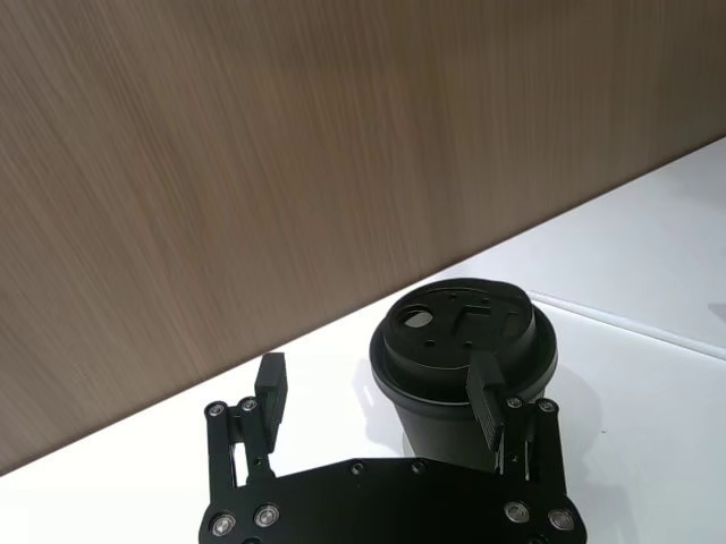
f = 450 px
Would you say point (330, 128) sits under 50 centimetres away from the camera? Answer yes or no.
Yes.
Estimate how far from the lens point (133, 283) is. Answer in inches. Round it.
13 inches.
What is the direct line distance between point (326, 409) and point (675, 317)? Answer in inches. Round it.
11 inches.
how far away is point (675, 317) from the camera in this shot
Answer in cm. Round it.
35 centimetres.
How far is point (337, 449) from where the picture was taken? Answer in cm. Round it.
32 centimetres.
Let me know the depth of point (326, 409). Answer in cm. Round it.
35 centimetres.
